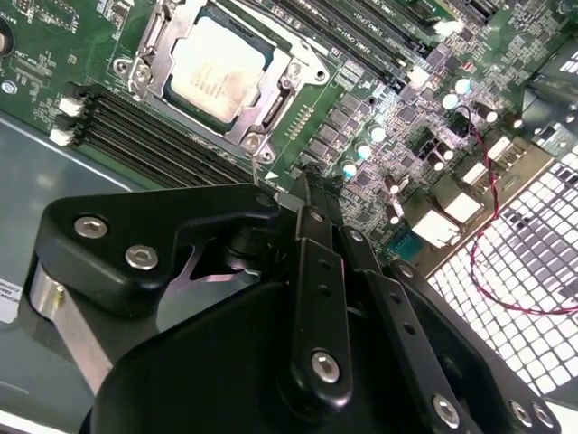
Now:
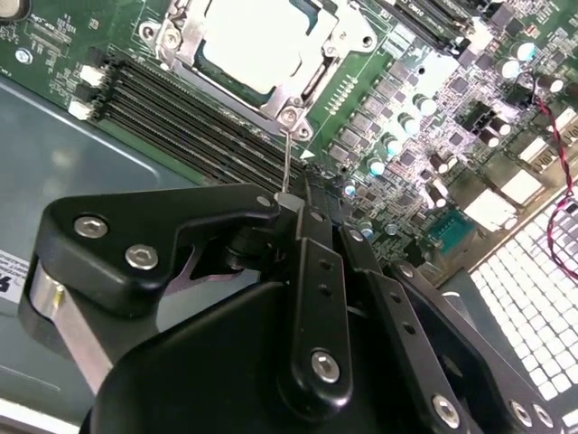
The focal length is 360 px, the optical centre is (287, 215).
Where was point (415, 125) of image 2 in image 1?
[368, 149]
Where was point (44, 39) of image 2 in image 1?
[28, 72]
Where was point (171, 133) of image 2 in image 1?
[145, 156]
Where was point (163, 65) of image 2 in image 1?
[135, 96]
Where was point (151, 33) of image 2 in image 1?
[124, 68]
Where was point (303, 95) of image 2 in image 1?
[264, 123]
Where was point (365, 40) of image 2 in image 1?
[318, 74]
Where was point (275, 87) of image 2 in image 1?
[238, 116]
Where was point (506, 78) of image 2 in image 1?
[447, 108]
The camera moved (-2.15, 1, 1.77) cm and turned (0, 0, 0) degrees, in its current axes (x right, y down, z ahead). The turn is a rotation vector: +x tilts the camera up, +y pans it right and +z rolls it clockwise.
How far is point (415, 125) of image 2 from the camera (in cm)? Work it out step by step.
Same point in image 1: (368, 149)
Lens distortion: small
Corrected for the turn = (368, 149) rotated by (0, 0, 0) degrees = (368, 149)
Disparity in x = 368 − 415 = -47 px
Pixels from centre = 368 − 287 = 81 px
Depth = (focal length × move right − pixels from centre × move ahead) ÷ disparity = (360 × (-2.15) − 81 × 1.77) ÷ (-47) = (-774 − 143.37) ÷ (-47) = -917.37 ÷ (-47) = 19.5 cm
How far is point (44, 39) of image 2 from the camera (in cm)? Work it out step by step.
Same point in image 1: (28, 72)
Lens distortion: small
Corrected for the turn = (28, 72) rotated by (0, 0, 0) degrees = (28, 72)
Disparity in y = 72 − 39 = 33 px
Pixels from centre = 72 − 215 = -143 px
Depth = (focal length × move down − pixels from centre × move ahead) ÷ disparity = (360 × 1 − (-143) × 1.77) ÷ 33 = (360 − (-253.11)) ÷ 33 = 613.11 ÷ 33 = 18.6 cm
